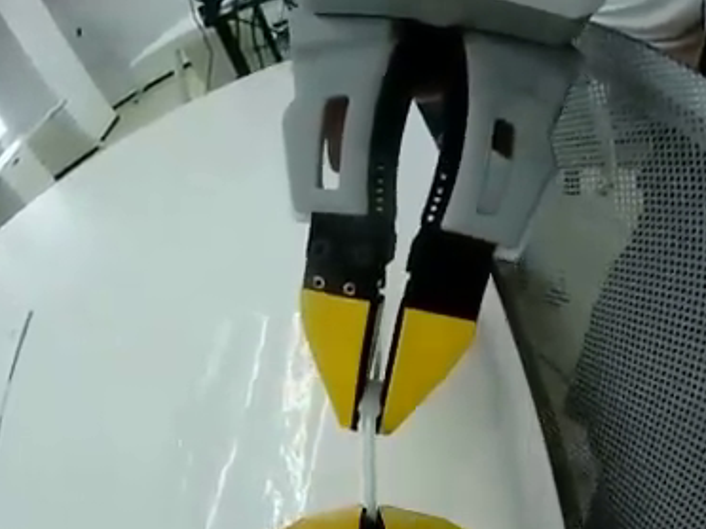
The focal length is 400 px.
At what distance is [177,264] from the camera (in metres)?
0.385

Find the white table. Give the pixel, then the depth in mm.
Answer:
(128, 433), 272 mm

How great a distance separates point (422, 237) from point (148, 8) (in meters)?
4.951

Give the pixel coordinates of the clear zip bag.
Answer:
(369, 471)

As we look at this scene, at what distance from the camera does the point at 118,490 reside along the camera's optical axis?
24.1 centimetres

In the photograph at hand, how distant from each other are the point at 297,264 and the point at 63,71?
4.447 meters

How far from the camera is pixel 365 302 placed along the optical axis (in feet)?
0.435

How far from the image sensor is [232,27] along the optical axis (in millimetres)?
764

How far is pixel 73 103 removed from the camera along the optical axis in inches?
122.93

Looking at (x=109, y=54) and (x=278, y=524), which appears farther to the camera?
(x=109, y=54)

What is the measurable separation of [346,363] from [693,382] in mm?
161

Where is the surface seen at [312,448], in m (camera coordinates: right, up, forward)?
(-0.026, -0.112, 0.227)

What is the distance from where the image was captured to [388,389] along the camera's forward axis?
0.444ft

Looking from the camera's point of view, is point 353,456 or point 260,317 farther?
point 260,317

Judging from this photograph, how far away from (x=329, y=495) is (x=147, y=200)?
469 millimetres

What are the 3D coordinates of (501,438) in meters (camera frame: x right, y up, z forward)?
(0.083, -0.095, 0.197)

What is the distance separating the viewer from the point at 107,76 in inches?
152.18

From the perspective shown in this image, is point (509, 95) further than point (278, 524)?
No

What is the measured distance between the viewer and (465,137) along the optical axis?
0.114m
